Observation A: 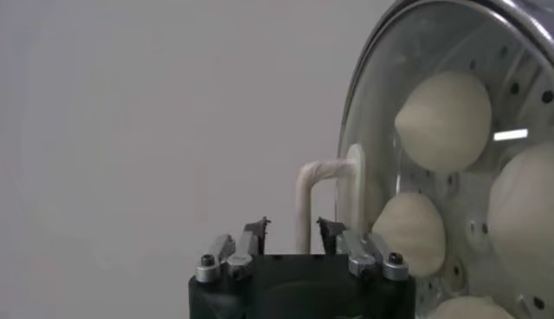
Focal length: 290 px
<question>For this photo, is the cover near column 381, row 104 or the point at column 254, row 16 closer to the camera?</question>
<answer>Closer: the cover near column 381, row 104</answer>
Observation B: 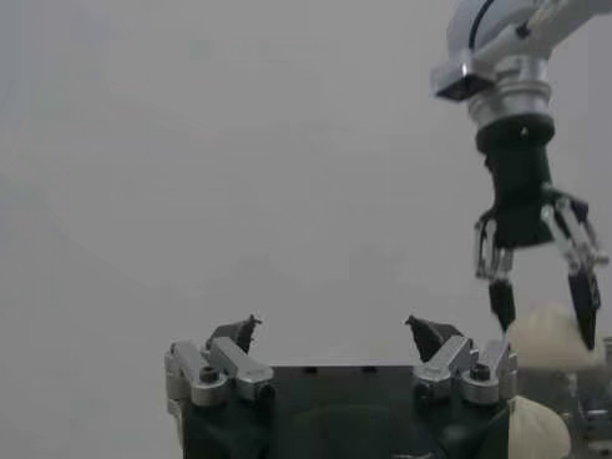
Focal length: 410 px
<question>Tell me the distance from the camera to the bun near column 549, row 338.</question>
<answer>12.2 in.</answer>
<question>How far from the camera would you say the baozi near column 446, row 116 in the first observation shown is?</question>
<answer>That's 8.0 in.</answer>
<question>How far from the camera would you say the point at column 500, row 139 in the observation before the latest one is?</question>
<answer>It's 7.8 in away.</answer>
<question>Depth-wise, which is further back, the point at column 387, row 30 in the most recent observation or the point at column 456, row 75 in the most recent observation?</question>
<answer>That's the point at column 387, row 30 in the most recent observation.</answer>
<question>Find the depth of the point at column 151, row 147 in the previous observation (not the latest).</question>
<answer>Roughly 20.2 in from the viewpoint.</answer>
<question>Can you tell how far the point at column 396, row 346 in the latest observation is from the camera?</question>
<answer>Somewhere near 26.6 in.</answer>
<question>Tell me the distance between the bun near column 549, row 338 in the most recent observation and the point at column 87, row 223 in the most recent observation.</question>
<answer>Just about 25.2 in.</answer>
